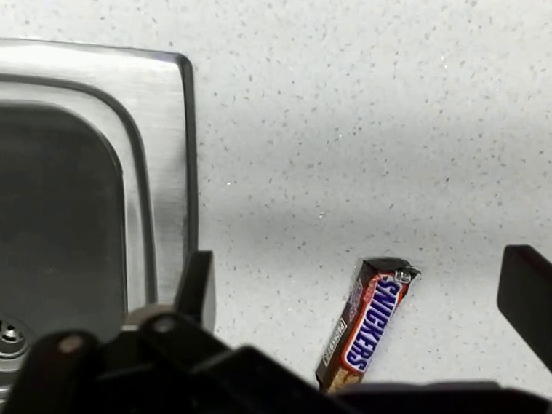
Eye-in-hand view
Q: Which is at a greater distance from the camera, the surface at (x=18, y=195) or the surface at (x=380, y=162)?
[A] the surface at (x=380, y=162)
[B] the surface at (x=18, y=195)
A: [B] the surface at (x=18, y=195)
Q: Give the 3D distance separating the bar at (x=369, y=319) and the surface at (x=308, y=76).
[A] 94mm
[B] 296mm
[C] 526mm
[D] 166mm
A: [D] 166mm
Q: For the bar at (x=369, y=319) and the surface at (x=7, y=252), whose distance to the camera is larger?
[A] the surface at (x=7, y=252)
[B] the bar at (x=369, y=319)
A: [A] the surface at (x=7, y=252)
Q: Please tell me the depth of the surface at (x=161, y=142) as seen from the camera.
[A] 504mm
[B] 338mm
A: [B] 338mm
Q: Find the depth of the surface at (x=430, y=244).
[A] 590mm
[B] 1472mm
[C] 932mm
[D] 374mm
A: [D] 374mm
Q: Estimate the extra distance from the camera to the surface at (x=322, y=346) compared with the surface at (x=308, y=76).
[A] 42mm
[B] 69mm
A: [B] 69mm
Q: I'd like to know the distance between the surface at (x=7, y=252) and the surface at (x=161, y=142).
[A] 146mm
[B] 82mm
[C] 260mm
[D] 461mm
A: [C] 260mm
